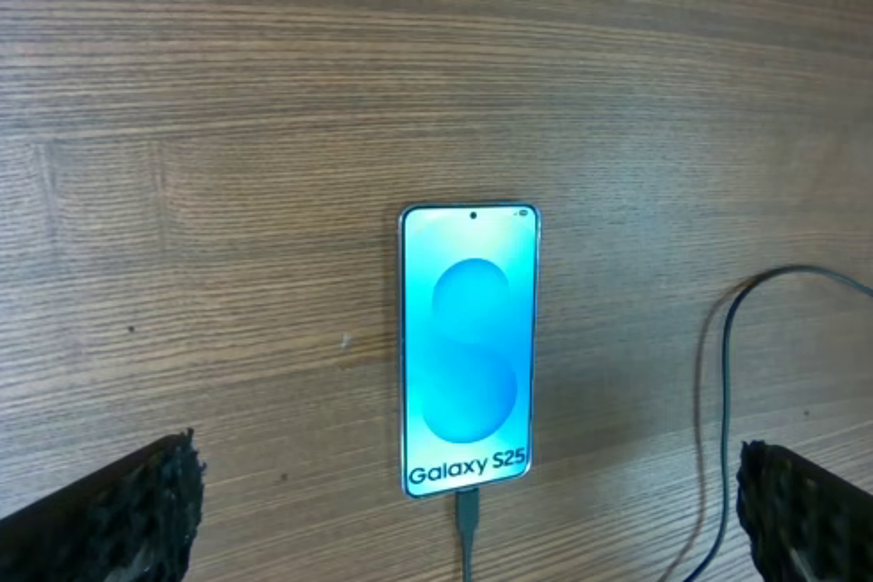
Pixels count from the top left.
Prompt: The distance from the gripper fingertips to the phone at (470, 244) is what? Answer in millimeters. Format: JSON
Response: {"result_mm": 184}

